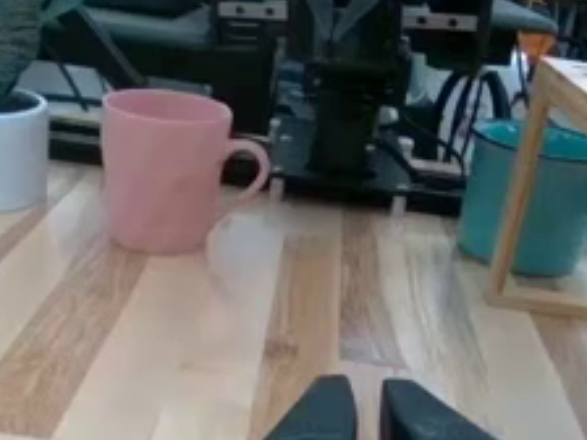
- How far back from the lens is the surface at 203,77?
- Approx. 1198 mm.
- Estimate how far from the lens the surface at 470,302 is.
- Approx. 605 mm.
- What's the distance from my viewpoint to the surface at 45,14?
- Approx. 628 mm.
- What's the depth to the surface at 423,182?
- Approx. 802 mm.
